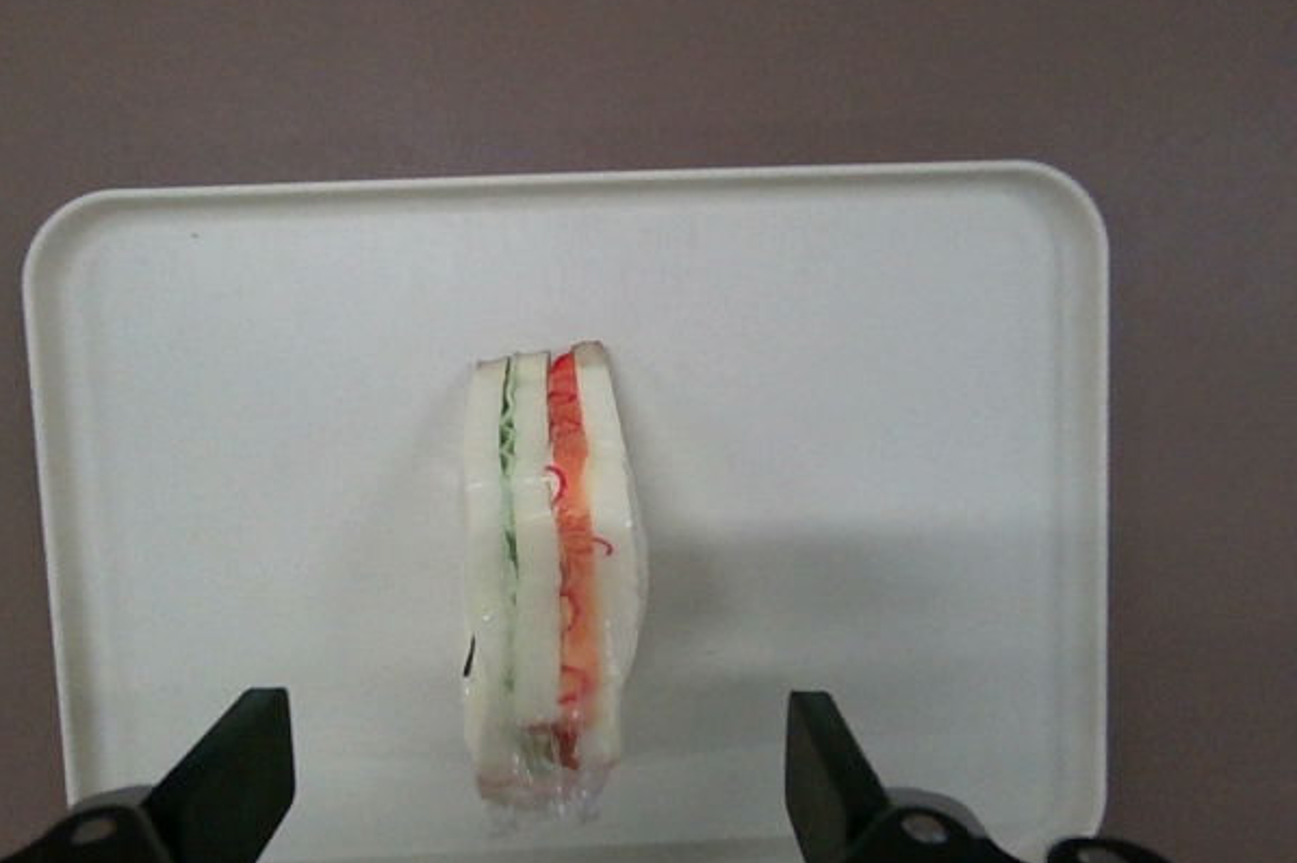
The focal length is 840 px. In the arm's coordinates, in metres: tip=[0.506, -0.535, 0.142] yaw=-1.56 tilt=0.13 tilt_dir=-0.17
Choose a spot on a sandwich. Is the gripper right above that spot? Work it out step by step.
Sandwich: pixel (549, 567)
Spot straight below the gripper: (556, 623)
Offset right in the picture ≈ -0.002 m
Offset up in the picture ≈ 0.013 m
Picture right, in the arm's axes = (cos(yaw), sin(yaw)) = (cos(-1.56), sin(-1.56)) = (0.011, -1.000)
Picture up, in the arm's axes = (-sin(yaw), cos(yaw)) = (1.000, 0.011)
Move = offset right × picture right + offset up × picture up = -0.002 × (0.011, -1.000) + 0.013 × (1.000, 0.011) = (0.013, 0.002) m
Target = tip + move = (0.506, -0.535) + (0.013, 0.002) = (0.519, -0.533) m
Length of the move = √(0.013² + 0.002²) = 0.013 m
Lined up (within 0.02 m)? 0.013 < 0.02, so yes
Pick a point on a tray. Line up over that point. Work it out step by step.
Tray: pixel (883, 380)
Spot straight below the gripper: (556, 623)
Offset right in the picture ≈ 0.116 m
Offset up in the picture ≈ 0.065 m
Picture right, in the arm's axes = (cos(yaw), sin(yaw)) = (cos(-1.56), sin(-1.56)) = (0.011, -1.000)
Picture up, in the arm's axes = (-sin(yaw), cos(yaw)) = (1.000, 0.011)
Move = offset right × picture right + offset up × picture up = 0.116 × (0.011, -1.000) + 0.065 × (1.000, 0.011) = (0.066, -0.115) m
Target = tip + move = (0.506, -0.535) + (0.066, -0.115) = (0.572, -0.650) m
Length of the move = √(0.066² + (-0.115)²) = 0.133 m
Lined up before the move (within 0.02 m)? 0.133 ≥ 0.02, so no
